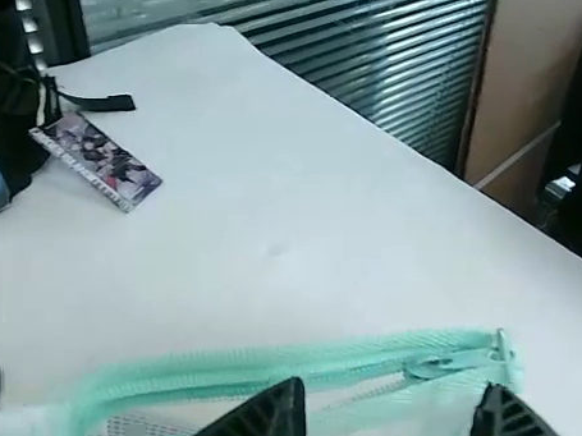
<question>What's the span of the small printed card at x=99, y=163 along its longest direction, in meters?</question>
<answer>About 0.090 meters</answer>
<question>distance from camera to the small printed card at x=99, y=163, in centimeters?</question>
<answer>About 46.8 centimeters</answer>
